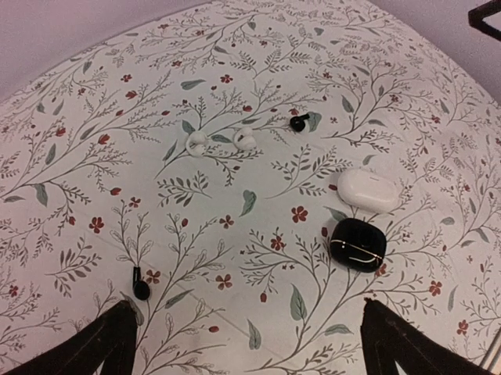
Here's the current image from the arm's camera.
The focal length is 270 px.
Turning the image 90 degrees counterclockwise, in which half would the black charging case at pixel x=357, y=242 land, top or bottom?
Top
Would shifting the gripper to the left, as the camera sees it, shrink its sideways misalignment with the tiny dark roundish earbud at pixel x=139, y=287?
Yes
